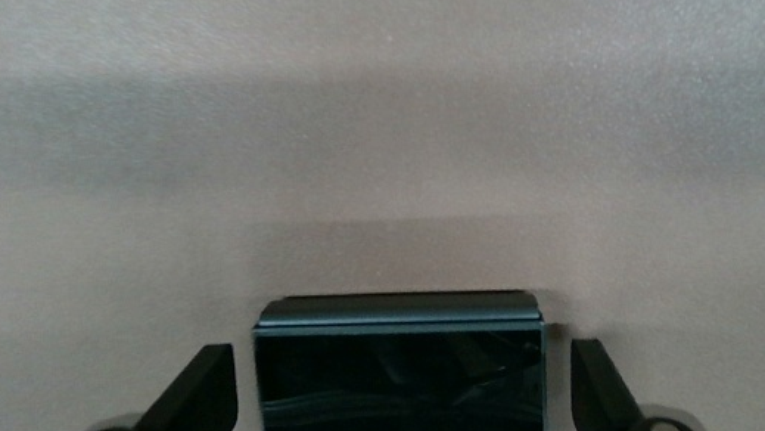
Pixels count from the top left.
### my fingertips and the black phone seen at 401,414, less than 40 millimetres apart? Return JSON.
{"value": true}

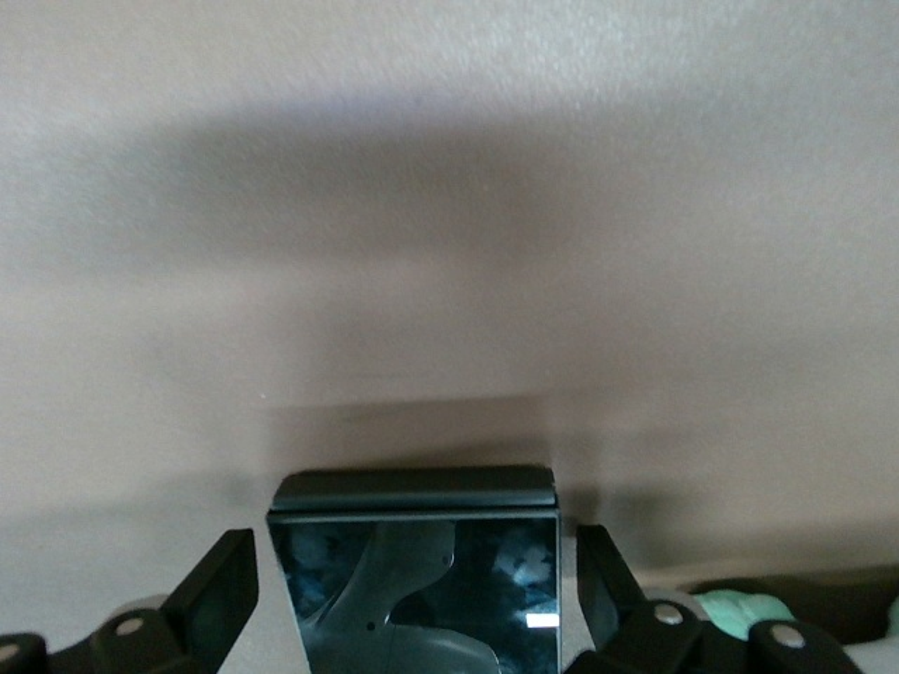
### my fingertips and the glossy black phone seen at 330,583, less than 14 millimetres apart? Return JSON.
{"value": false}

